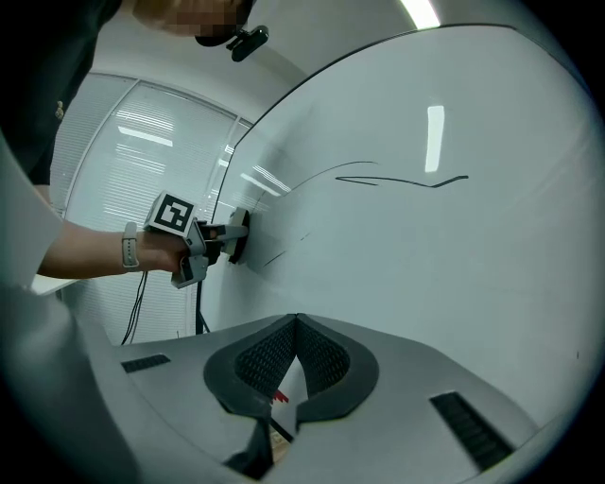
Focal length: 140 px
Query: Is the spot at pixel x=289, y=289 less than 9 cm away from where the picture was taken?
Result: no
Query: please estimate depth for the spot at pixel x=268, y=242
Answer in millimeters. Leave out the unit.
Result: 259
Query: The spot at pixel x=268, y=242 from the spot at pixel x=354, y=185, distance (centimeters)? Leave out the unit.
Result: 17.3
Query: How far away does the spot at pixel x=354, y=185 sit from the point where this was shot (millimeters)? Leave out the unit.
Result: 161
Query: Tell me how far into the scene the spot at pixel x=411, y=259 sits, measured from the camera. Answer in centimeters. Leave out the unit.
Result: 10.9
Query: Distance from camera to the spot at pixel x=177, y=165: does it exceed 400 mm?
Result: yes
